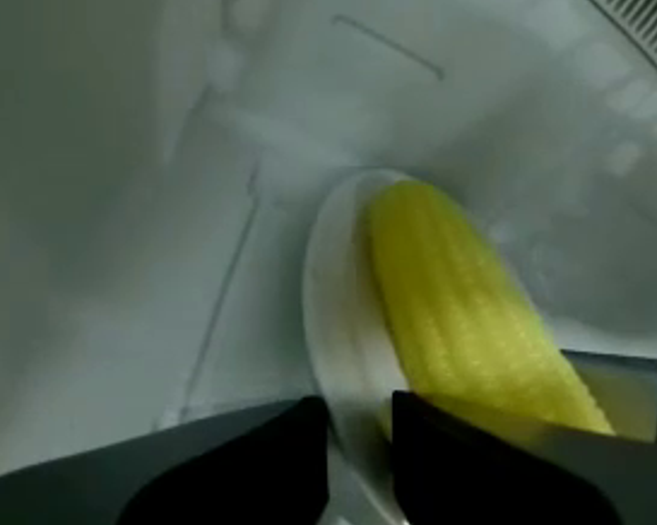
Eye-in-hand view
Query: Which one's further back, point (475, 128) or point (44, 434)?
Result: Of the two, point (475, 128) and point (44, 434), the farther is point (475, 128).
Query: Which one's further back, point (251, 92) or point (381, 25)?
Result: Of the two, point (251, 92) and point (381, 25), the farther is point (251, 92).
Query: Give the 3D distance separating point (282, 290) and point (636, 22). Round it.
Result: Between point (282, 290) and point (636, 22), the distance is 22 cm.
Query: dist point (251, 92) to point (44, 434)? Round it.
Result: The distance from point (251, 92) to point (44, 434) is 16 cm.
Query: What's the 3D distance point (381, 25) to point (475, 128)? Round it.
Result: In the real scene, point (381, 25) and point (475, 128) are separated by 7 cm, point to point.
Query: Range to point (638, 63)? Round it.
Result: From the lens, point (638, 63) is about 13 cm away.
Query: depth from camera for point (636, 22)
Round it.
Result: In this image, the depth of point (636, 22) is roughly 12 cm.
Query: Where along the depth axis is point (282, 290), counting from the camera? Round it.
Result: From where the picture was taken, point (282, 290) is about 17 cm away.
